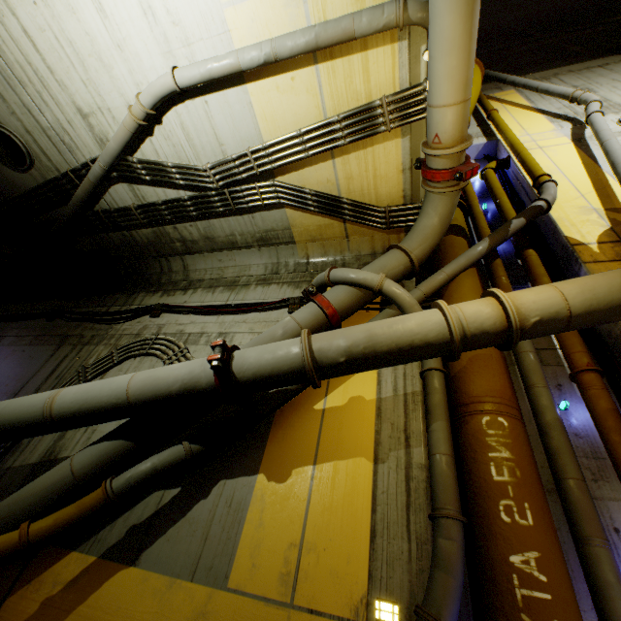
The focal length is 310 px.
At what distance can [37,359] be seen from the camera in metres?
6.26

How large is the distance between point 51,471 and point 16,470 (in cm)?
176

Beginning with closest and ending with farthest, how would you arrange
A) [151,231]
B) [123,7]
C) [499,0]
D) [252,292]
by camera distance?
[123,7]
[252,292]
[151,231]
[499,0]

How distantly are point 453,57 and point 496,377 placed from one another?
358 centimetres

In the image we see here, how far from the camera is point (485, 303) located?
306 centimetres

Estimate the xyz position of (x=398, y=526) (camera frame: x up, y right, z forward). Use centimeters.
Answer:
(-206, 84, 296)

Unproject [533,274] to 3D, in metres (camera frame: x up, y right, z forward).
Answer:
(0.57, 3.50, 4.88)

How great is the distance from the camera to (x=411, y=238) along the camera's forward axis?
4.82m

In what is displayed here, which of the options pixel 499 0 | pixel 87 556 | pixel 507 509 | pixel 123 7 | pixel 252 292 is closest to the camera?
pixel 507 509

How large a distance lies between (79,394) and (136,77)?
15.0 ft

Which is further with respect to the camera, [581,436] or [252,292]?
[252,292]

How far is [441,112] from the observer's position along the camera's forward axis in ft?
12.5

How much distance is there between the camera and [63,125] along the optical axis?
5.39 metres

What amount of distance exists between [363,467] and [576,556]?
2.03 metres

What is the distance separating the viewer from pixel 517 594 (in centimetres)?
230

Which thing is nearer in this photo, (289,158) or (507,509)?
(507,509)

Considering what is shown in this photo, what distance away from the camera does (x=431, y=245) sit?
479 centimetres

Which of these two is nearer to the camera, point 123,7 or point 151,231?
point 123,7

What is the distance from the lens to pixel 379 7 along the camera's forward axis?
3.48 metres

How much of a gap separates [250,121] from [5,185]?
19.1ft

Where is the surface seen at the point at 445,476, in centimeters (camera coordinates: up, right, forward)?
(-157, 128, 293)

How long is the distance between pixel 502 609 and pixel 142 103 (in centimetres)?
700

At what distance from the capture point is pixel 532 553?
7.98 ft
